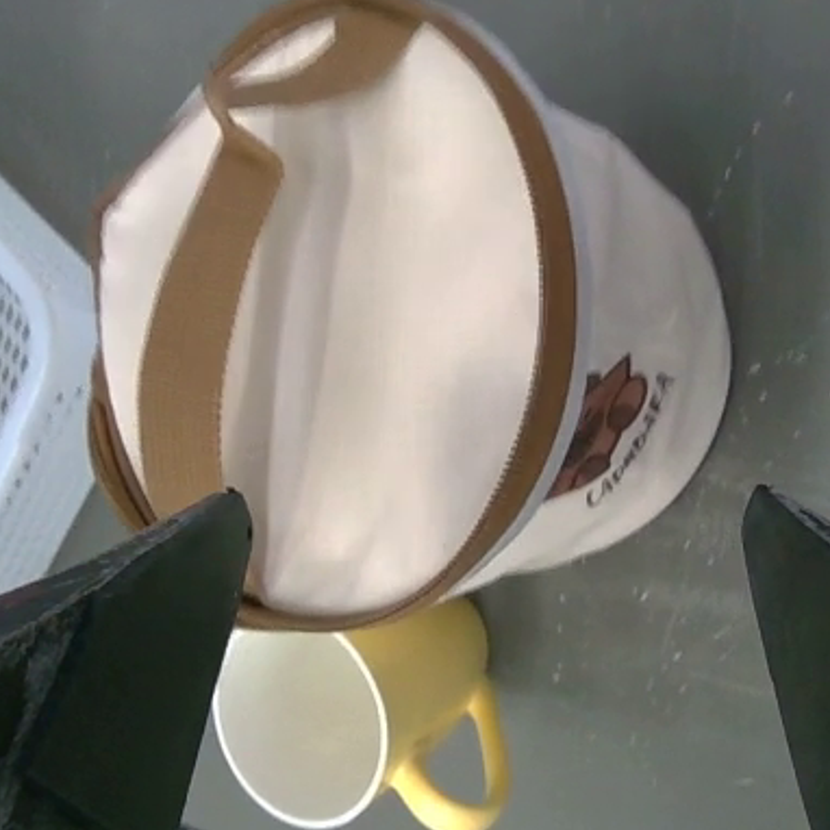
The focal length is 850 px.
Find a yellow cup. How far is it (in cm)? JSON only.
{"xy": [331, 722], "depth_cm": 35.2}
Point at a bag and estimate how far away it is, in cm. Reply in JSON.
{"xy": [409, 309], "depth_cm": 20.2}
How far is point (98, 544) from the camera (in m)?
0.495
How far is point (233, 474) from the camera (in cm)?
21.9
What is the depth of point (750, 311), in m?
0.340
